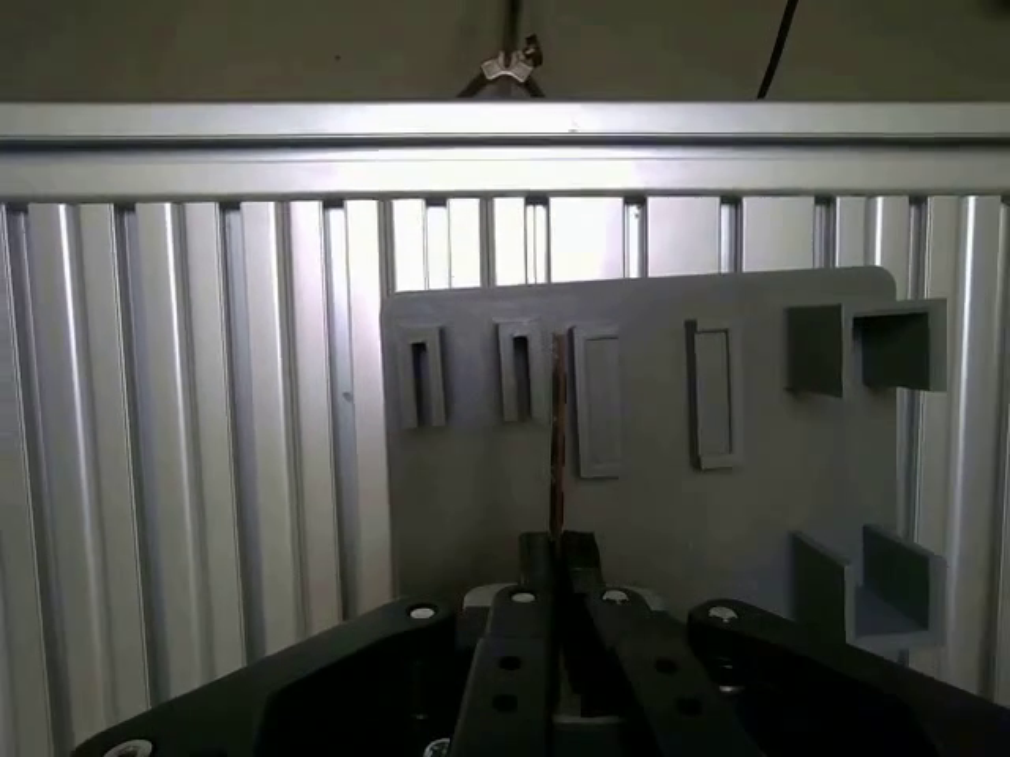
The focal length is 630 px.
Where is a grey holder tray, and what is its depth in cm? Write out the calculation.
Location: (731, 409)
Edge pixels: (389, 458), (895, 458)
Size in pixels = 895 - 389 = 506 px
Real size ≈ 20.8 cm
Distance = focal length · real size / size in pixels = 630 · 20.8 / 506 = 25.9 cm
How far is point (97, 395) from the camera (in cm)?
24.3
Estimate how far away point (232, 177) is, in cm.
23.8
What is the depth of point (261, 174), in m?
0.239
